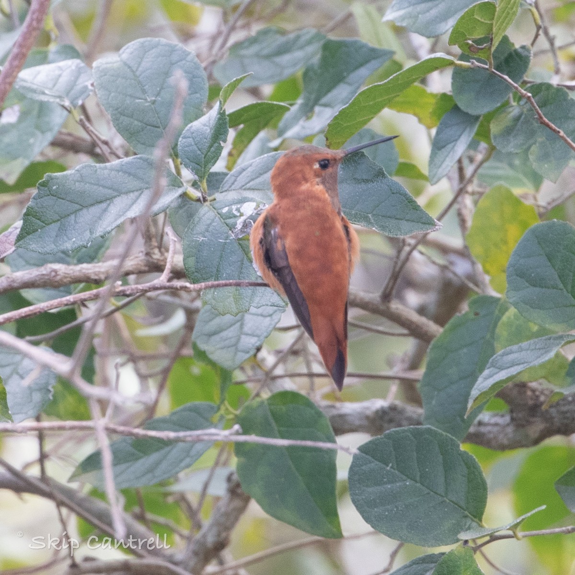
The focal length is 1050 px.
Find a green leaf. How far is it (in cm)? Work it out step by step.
Location: (91, 203)
Edges: (18, 234), (172, 173)
Apparent size = √((172 − 18)² + (234 − 173)²) = 166 px
True size ≈ 5.6 cm
Distance = focal length × true size ÷ apparent size = 1050 × 5.6 ÷ 166 = 35.4 cm
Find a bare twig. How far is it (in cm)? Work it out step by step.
Location: (142, 218)
Edges: (73, 373), (186, 80)
Apparent size = √((186 − 73)² + (373 − 80)²) = 314 px
True size ≈ 7.9 cm
Distance = focal length × true size ÷ apparent size = 1050 × 7.9 ÷ 314 = 26.4 cm
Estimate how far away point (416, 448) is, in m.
0.355
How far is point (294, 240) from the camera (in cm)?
40.7
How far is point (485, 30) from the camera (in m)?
0.361
